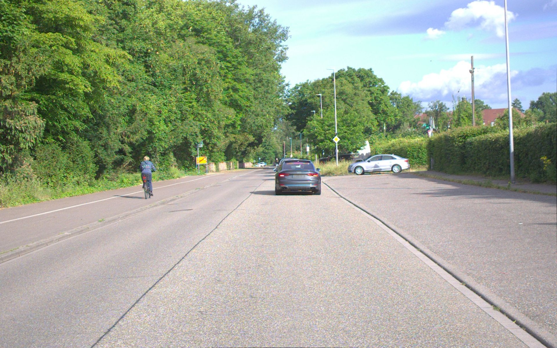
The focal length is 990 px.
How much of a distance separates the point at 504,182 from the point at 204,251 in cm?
2710

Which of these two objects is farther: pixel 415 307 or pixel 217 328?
pixel 415 307

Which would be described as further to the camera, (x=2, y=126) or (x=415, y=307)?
(x=2, y=126)

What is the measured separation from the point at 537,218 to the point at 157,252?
334 inches

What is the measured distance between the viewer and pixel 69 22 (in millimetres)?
45289

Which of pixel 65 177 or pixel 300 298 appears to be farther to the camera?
pixel 65 177

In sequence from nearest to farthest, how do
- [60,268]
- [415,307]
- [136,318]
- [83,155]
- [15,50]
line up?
[136,318], [415,307], [60,268], [15,50], [83,155]

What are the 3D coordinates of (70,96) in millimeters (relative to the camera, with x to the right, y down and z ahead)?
(-8905, -3184, 43044)

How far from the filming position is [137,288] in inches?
449

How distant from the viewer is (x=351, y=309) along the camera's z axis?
385 inches

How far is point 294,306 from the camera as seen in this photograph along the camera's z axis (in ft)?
32.8

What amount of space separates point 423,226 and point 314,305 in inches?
416

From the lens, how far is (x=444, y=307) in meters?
10.0

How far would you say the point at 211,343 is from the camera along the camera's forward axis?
793 centimetres

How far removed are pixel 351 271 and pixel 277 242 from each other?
4.56 m

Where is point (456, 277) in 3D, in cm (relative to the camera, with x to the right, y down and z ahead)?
(230, 135, 1269)

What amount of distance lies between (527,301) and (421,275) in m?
2.45

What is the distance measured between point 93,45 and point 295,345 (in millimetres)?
37323

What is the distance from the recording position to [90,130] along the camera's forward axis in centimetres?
5074

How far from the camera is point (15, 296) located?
448 inches

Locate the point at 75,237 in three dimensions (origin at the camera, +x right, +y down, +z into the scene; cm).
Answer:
(-425, 141, 2104)

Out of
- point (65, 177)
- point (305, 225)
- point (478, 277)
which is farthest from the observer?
point (65, 177)

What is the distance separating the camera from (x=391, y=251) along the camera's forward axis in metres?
15.7
